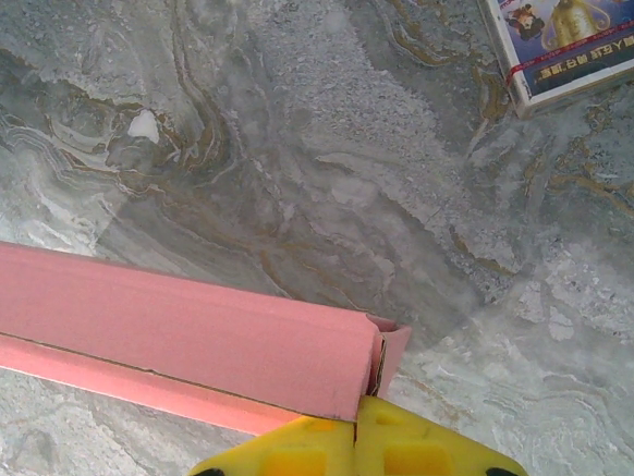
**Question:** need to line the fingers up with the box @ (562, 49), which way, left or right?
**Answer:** Right

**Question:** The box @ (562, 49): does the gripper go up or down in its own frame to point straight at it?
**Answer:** Up

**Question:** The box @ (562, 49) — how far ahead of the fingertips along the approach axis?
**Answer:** 143 millimeters

